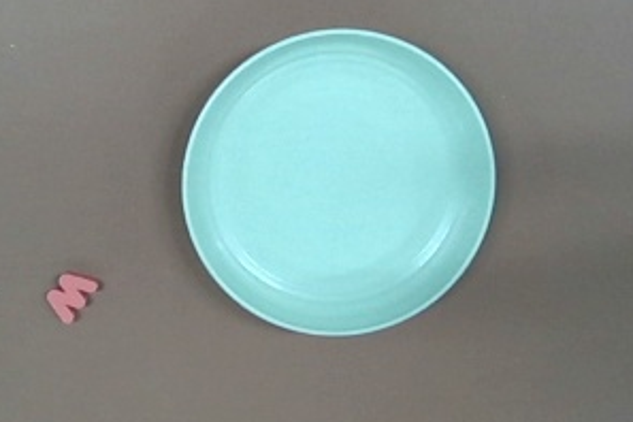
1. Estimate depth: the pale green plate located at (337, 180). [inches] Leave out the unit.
21
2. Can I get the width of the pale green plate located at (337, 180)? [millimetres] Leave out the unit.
198
